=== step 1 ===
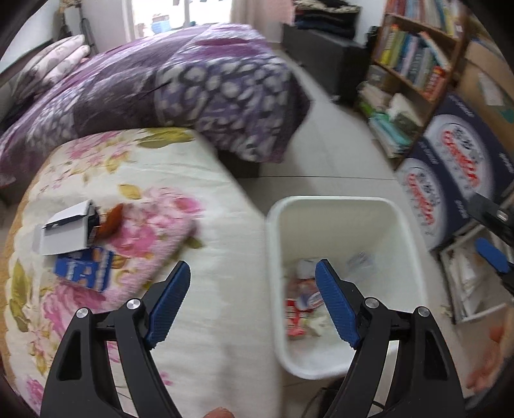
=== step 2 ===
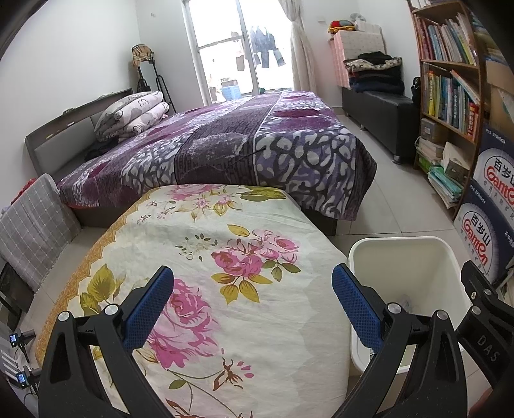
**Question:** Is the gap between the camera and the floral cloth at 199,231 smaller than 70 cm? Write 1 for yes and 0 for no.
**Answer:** 1

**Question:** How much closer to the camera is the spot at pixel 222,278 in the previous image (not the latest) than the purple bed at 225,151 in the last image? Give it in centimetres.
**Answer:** 33.1 cm.

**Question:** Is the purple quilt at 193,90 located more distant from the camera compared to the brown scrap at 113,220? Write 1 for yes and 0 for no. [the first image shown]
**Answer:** 1

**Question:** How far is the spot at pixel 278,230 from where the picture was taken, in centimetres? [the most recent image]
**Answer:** 36.7 cm.

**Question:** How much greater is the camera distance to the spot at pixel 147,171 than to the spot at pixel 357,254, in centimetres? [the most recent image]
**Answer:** 32.9 cm.

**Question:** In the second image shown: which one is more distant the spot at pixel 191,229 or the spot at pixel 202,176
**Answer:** The spot at pixel 202,176.

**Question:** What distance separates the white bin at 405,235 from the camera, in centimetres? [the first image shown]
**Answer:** 23.9 cm.

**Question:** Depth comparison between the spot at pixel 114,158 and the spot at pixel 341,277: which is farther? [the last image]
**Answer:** The spot at pixel 114,158.

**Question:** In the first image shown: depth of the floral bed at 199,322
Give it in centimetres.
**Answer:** 17.5 cm.

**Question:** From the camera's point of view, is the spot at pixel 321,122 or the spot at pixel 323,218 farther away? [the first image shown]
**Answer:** The spot at pixel 321,122.

